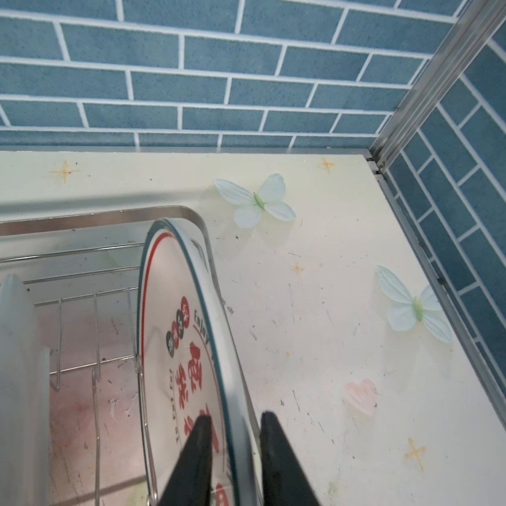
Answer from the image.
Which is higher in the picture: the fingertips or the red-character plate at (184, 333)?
The red-character plate at (184, 333).

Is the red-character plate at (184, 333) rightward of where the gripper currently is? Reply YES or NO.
NO.

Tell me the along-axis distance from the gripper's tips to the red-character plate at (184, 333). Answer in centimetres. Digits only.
6.0

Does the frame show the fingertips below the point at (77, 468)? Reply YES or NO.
NO.

